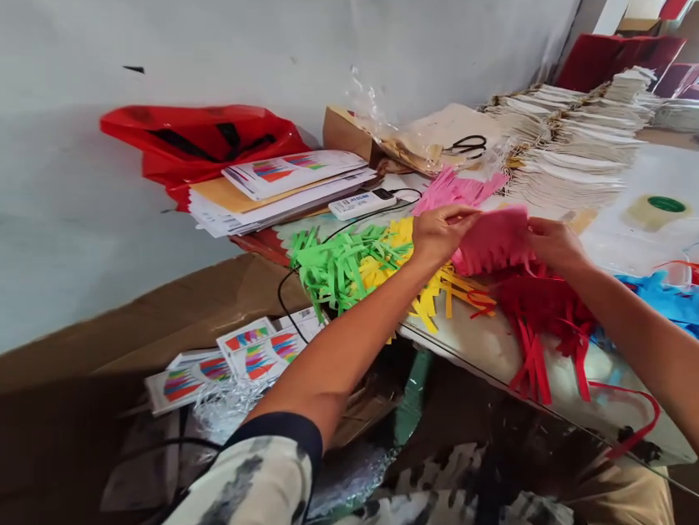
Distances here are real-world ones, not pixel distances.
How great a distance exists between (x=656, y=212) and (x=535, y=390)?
589mm

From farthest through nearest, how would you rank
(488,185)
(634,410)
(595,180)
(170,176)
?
(170,176) > (488,185) > (595,180) > (634,410)

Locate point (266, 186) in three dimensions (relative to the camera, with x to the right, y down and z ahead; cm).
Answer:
(-15.5, -20.4, 59.7)

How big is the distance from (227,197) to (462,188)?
0.529 meters

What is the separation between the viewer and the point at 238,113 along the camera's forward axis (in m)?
0.588

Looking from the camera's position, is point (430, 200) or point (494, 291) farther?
point (430, 200)

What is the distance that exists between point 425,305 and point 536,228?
238 mm

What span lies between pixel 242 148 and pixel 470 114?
2.155 feet

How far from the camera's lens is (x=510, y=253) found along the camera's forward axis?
1.207 ft

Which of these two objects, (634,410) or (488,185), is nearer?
(634,410)

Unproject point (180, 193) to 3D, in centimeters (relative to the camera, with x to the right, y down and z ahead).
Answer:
(-32.9, -19.2, 67.5)

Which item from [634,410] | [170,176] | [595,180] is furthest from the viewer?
[170,176]

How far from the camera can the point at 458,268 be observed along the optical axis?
431mm

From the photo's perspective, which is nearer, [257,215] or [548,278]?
[548,278]

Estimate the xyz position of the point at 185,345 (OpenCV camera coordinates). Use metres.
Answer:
(-0.471, 0.334, 1.036)

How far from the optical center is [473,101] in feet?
3.781

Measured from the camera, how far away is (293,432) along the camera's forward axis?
233 mm

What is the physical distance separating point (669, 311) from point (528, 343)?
220 millimetres

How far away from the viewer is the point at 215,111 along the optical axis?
598mm

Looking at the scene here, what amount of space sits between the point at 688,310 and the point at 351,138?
78.0 centimetres

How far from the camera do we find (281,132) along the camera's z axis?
719 millimetres

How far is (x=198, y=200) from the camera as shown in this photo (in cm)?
64.9

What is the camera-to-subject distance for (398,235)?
20.62 inches
